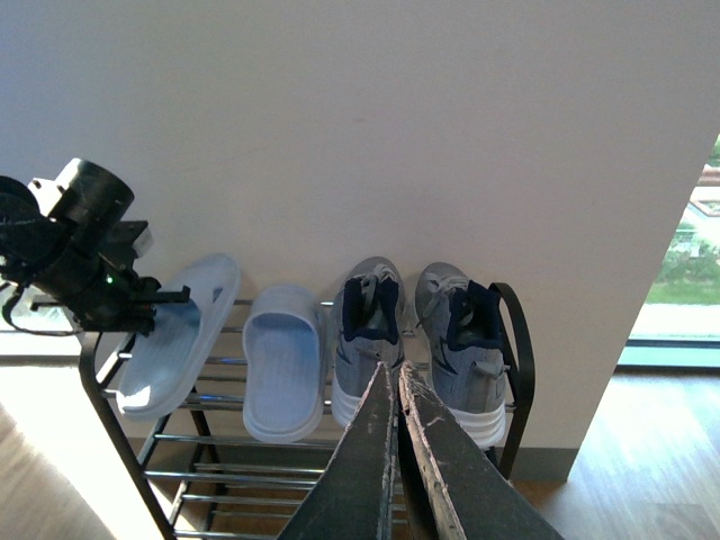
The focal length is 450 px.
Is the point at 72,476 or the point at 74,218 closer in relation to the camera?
the point at 74,218

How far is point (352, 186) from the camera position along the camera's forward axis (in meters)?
0.578

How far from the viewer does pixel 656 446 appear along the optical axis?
1.056m

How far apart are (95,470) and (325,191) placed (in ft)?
3.026

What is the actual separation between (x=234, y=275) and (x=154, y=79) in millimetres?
261

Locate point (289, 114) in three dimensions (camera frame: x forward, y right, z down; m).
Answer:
(0.531, -0.084, -0.192)

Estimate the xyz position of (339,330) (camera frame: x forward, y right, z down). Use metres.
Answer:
(0.485, -0.023, 0.059)

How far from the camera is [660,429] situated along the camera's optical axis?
1.098 metres

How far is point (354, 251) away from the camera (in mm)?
631

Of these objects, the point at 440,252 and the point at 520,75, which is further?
the point at 440,252

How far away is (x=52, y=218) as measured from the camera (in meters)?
0.380

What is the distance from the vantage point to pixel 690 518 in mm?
910

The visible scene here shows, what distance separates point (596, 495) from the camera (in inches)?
37.24

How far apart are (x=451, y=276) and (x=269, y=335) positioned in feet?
0.778

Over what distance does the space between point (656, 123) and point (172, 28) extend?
1.824 feet

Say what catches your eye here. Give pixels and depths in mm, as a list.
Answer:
- white wall (394, 136): 539 mm

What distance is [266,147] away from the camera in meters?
0.555

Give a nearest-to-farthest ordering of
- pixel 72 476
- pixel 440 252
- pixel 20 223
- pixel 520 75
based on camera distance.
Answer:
1. pixel 20 223
2. pixel 520 75
3. pixel 440 252
4. pixel 72 476
